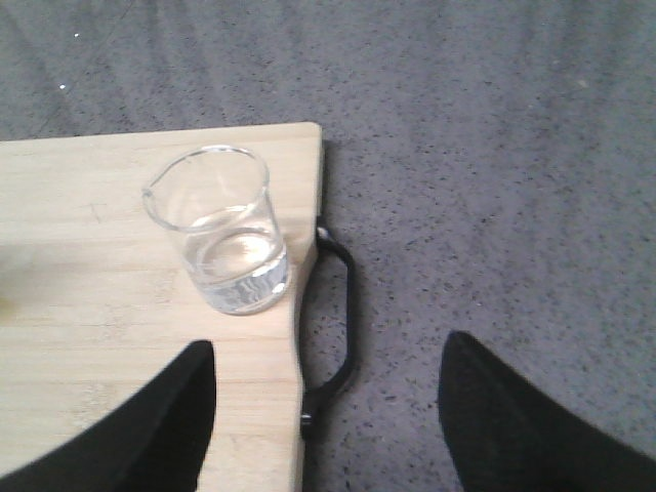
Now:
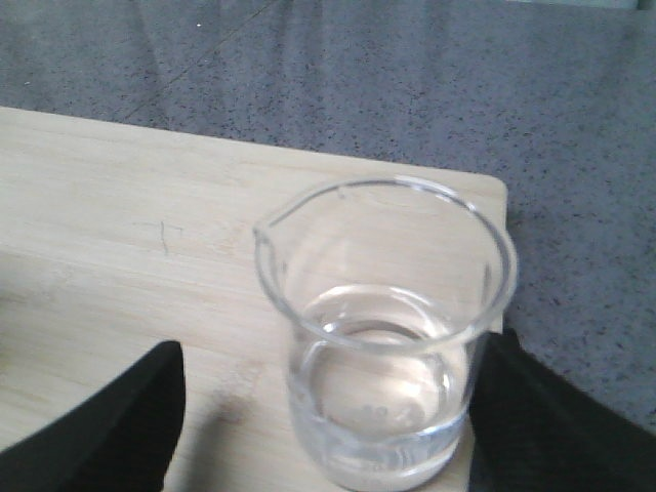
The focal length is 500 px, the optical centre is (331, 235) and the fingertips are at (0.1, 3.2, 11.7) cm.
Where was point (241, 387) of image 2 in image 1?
[165, 284]
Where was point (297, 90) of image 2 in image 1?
[172, 79]
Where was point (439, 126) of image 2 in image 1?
[283, 87]
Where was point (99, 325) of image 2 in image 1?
[69, 273]
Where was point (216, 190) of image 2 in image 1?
[123, 173]
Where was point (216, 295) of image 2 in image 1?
[138, 239]
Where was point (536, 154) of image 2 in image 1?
[351, 96]
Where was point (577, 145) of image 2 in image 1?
[380, 82]
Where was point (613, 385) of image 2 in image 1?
[388, 235]
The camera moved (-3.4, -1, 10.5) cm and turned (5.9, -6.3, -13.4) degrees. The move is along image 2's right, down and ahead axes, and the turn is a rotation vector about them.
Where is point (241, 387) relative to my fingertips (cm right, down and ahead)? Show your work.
Match in image 1: (165, 284)
Lens distortion: small
Corrected for the turn = (165, 284) rotated by (-5.9, 6.3, 13.4) degrees = (210, 301)
Shift in y = 301 - 387 = -86 px
Pixels from centre = 301 - 235 = 66 px
Depth = (focal length * move down - pixels from centre * move ahead) / shift = (500 * (-1) - 66 * 10.5) / (-86) = (-500 - 693) / (-86) = -1193 / (-86) = 13.9 cm
Right of the camera = (x - centre x) * depth / focal length = (241 - 331) * 13.9 / 500 = -2.5 cm
Down from the camera = (y - centre y) * depth / focal length = (387 - 235) * 13.9 / 500 = 4.2 cm
From the fingertips = (right, down, depth) - fingertips = (-2.5, 4.2, 13.9) - (0.1, 3.2, 11.7) = (-2.6, 1.0, 2.2) cm
Would closing now pinch that exact spot? no
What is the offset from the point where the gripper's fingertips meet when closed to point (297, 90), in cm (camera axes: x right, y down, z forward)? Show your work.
Match in image 1: (172, 79)
Lens distortion: small
Corrected for the turn = (172, 79) rotated by (-5.9, 6.3, 13.4) degrees = (266, 112)
Shift in x = 266 - 297 = -31 px
Pixels from centre = 266 - 331 = -65 px
Depth = (focal length * move right - pixels from centre * move ahead) / shift = (500 * (-3.4) - (-65) * 10.5) / (-31) = (-1700 - (-682.5)) / (-31) = -1017.5 / (-31) = 32.8 cm
Right of the camera = (x - centre x) * depth / focal length = (297 - 331) * 32.8 / 500 = -2.2 cm
Down from the camera = (y - centre y) * depth / focal length = (90 - 235) * 32.8 / 500 = -9.5 cm
From the fingertips = (right, down, depth) - fingertips = (-2.2, -9.5, 32.8) - (0.1, 3.2, 11.7) = (-2.3, -12.7, 21.1) cm
Would closing now pinch that exact spot? no
